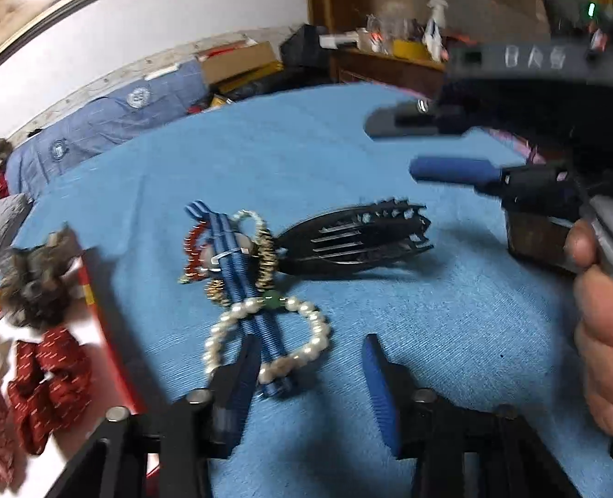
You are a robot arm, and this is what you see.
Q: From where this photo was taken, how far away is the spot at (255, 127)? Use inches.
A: It's roughly 17.1 inches from the lens.
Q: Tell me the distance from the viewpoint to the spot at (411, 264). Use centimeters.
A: Its depth is about 19.5 centimeters.
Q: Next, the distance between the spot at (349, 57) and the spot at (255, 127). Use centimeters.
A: About 86.7 centimeters apart.
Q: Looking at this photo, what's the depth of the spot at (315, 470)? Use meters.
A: Roughly 0.104 meters from the viewpoint.
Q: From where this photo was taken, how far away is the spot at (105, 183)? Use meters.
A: Around 0.362 meters.
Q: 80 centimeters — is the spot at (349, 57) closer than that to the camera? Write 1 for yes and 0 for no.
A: 0
